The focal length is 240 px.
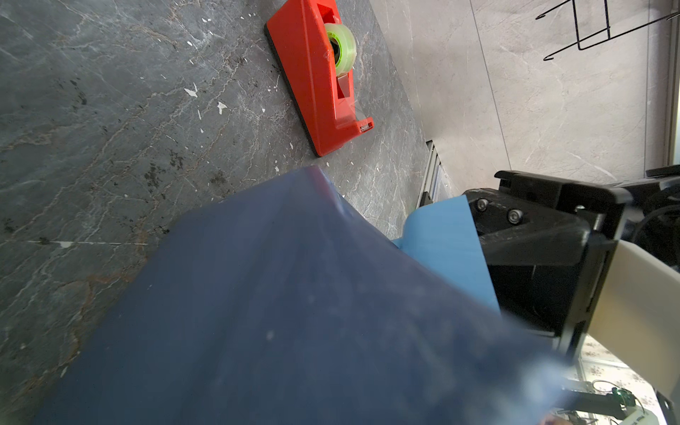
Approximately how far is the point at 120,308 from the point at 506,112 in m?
0.802

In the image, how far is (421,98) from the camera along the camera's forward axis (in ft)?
2.233

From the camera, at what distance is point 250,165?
0.740 feet

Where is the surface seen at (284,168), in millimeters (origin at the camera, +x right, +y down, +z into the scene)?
(-59, -35, 257)

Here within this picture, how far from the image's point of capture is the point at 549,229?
102 millimetres

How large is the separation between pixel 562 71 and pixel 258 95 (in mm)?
676

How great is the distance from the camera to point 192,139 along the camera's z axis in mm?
190

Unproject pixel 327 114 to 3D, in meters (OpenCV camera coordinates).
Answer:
(-0.013, -0.095, 0.272)

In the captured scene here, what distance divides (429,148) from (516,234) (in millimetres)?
679

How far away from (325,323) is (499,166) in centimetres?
82.7

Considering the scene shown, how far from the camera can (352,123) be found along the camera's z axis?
273mm

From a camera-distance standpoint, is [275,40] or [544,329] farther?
[275,40]

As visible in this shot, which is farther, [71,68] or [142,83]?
[142,83]

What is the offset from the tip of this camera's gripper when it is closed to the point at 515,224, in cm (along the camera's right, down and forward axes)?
(8.5, -4.1, 1.9)

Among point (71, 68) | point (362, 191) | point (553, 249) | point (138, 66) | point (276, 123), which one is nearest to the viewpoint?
point (553, 249)

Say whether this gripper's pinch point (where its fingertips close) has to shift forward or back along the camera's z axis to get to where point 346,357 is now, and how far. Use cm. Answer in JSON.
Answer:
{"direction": "back", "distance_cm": 3.6}

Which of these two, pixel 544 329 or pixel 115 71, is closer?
pixel 544 329

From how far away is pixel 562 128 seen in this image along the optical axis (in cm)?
60.3

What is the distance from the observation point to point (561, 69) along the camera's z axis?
53.4 cm

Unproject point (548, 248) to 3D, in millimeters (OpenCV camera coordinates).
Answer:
(92, 19, 104)

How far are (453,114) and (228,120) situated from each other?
650 mm

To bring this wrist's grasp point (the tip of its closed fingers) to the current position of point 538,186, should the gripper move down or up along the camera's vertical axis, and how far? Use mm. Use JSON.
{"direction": "up", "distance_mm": 58}

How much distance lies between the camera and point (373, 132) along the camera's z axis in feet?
1.441

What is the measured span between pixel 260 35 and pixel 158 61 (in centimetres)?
12.2

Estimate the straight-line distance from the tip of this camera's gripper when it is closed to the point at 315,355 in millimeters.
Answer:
40

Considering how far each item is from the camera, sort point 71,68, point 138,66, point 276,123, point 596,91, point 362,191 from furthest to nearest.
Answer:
point 596,91, point 362,191, point 276,123, point 138,66, point 71,68

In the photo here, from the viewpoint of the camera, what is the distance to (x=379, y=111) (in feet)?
1.563
